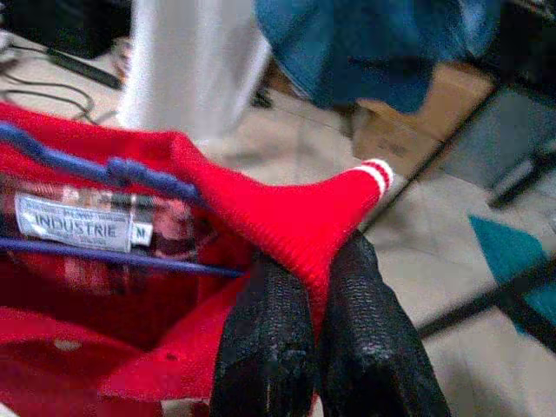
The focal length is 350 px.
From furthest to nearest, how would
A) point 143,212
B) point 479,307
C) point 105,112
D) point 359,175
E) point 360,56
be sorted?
point 105,112, point 360,56, point 479,307, point 143,212, point 359,175

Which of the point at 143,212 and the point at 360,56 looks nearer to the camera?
the point at 143,212

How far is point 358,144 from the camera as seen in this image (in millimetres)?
1324

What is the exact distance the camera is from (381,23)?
0.583 metres

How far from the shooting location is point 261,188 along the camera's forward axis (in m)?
0.078

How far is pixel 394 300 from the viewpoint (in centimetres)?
7.1

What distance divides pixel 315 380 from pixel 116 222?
0.090 metres

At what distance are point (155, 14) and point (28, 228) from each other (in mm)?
658

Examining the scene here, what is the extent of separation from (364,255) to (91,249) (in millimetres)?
98

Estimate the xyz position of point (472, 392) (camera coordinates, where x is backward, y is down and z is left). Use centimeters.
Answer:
(-85.8, 46.1, -48.0)

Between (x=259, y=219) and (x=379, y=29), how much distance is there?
63.0 cm

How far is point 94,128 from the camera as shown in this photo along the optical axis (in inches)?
4.41

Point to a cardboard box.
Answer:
(409, 127)

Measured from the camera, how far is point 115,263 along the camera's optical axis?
12.7 centimetres

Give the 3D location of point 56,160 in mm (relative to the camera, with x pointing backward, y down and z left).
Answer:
(-105, -13, 66)

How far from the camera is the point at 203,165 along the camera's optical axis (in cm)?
8.8

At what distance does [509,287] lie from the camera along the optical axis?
43.9 centimetres

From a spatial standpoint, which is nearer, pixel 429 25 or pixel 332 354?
pixel 332 354
